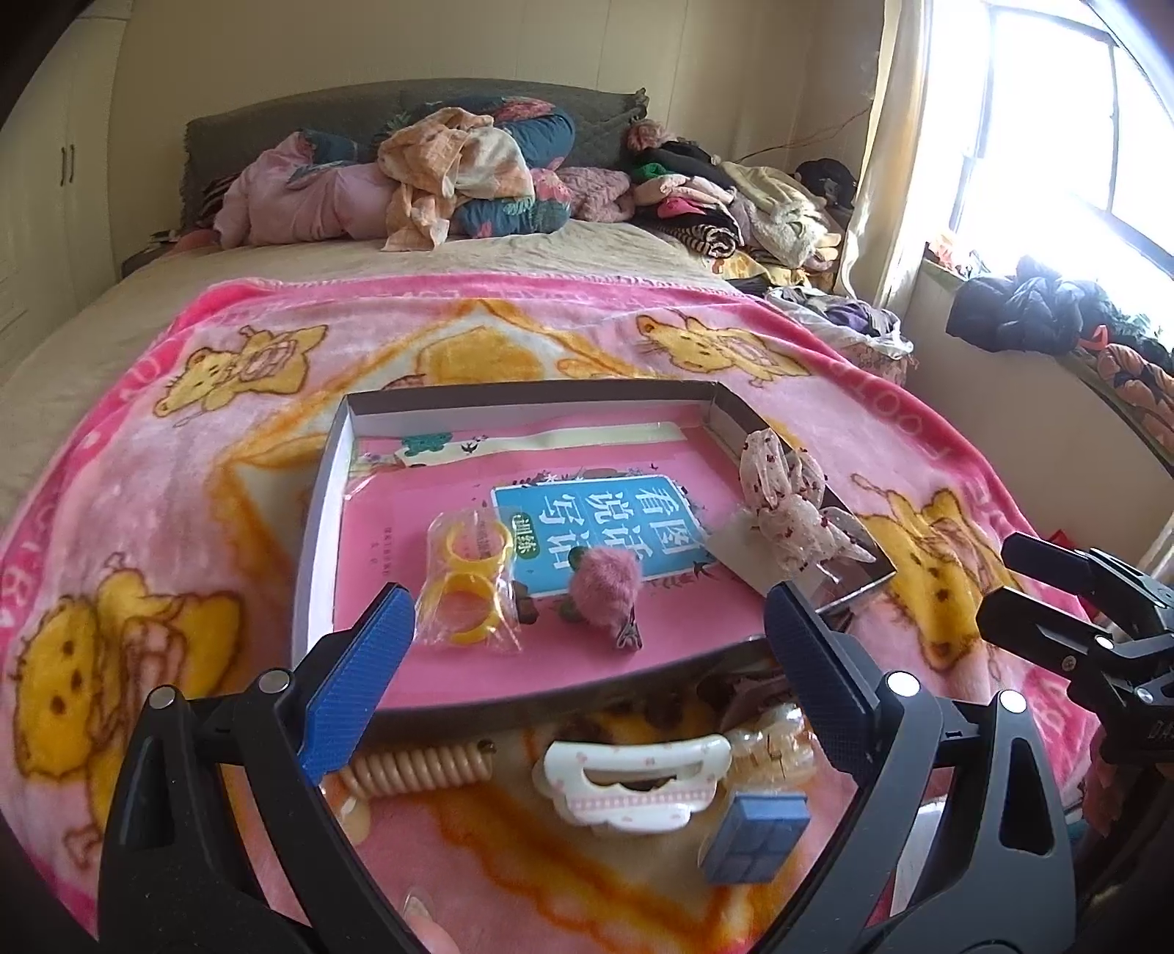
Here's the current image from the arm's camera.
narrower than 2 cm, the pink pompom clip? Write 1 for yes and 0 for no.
0

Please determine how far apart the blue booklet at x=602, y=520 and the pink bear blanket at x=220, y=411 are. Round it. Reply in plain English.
35 cm

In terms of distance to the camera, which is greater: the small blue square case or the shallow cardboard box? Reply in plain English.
The shallow cardboard box is more distant.

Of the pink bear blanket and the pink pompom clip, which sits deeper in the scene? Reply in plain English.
The pink bear blanket is the more distant one.

